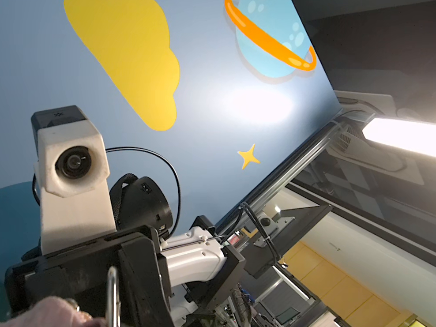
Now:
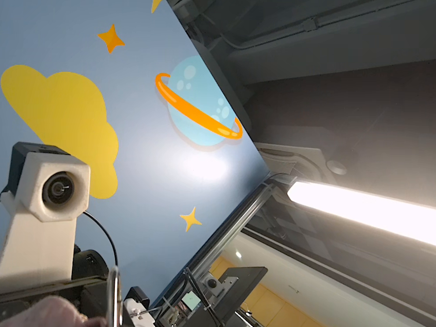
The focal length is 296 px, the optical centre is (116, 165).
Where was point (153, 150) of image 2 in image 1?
[216, 81]
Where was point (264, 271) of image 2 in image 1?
[324, 212]
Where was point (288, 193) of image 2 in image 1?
[363, 130]
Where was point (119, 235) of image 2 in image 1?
[179, 166]
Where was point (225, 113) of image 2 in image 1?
[299, 40]
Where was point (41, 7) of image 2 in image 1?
out of view
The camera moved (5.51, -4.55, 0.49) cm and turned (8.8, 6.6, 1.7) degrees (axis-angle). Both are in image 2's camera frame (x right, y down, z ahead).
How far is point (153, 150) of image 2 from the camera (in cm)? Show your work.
In image 1: (216, 81)
Lens distortion: small, but non-square pixels can throw off triangulation
Depth ≈ 72.8 cm
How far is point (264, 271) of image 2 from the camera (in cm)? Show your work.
In image 1: (324, 212)
Lens distortion: small, but non-square pixels can throw off triangulation
Depth ≈ 70.3 cm
